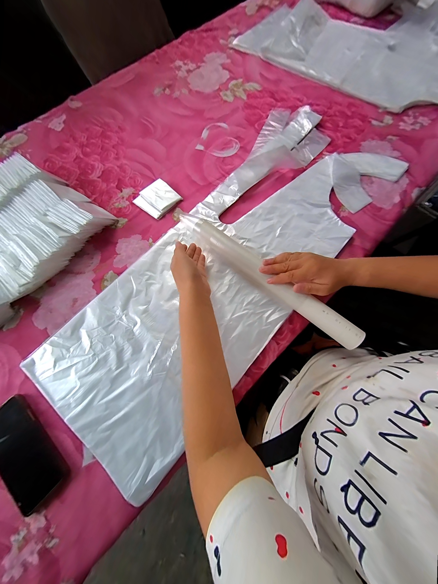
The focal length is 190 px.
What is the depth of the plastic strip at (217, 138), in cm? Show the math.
Opposite edges: (195, 147), (239, 146)
Physical size ~ 12.1 cm
Size in pixels = sqrt((239 - 195)**2 + (147 - 146)**2) = 44 px
Depth = focal length * physical size / size in pixels = 190 * 12.1 / 44 = 52.2 cm
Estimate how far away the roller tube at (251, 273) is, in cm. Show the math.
Opposite edges: (179, 215), (359, 346)
Physical size ~ 42.3 cm
Size in pixels = sqrt((359 - 179)**2 + (346 - 215)**2) = 223 px
Depth = focal length * physical size / size in pixels = 190 * 42.3 / 223 = 36.0 cm
